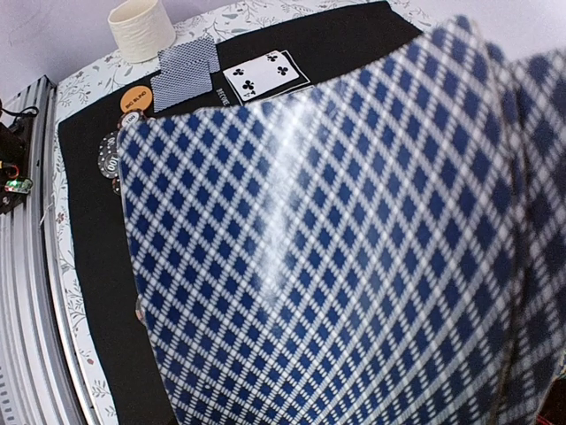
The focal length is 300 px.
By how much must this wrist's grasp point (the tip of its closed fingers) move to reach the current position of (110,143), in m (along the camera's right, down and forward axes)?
(-0.220, -0.136, 0.237)

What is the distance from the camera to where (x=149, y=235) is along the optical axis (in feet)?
0.150

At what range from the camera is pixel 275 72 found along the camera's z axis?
1.225 ft

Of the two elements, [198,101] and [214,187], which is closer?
[214,187]

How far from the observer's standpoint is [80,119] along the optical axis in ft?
1.164

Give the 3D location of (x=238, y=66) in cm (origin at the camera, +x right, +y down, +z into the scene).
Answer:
(-6.3, -19.5, 37.6)

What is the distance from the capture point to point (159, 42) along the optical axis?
0.399m

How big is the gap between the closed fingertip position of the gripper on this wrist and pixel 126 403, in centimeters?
23.7

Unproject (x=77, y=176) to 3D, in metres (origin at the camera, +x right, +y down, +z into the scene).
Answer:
(-0.268, -0.044, 0.325)

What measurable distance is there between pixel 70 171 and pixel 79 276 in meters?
0.149

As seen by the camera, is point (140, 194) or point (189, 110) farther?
point (189, 110)

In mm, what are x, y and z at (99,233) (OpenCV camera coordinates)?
(-207, 25, 293)

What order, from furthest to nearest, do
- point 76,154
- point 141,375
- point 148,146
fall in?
point 76,154, point 141,375, point 148,146

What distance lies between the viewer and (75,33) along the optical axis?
0.417 meters

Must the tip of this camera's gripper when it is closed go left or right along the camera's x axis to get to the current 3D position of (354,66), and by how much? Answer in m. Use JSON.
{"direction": "right", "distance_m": 0.095}

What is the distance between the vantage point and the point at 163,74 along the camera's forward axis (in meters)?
0.372

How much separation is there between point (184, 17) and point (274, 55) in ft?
0.835

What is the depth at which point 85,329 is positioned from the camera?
9.93 inches

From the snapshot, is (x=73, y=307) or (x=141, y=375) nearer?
(x=141, y=375)

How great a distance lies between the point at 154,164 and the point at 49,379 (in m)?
0.358

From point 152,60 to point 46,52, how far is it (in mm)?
272

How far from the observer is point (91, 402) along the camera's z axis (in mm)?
226

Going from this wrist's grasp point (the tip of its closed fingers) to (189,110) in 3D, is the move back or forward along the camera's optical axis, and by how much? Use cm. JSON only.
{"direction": "forward", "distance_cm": 26.7}

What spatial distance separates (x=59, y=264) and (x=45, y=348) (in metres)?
0.101

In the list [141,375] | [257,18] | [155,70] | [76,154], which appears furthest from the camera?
[257,18]

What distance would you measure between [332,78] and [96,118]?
0.332 metres

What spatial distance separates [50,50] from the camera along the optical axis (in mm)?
416
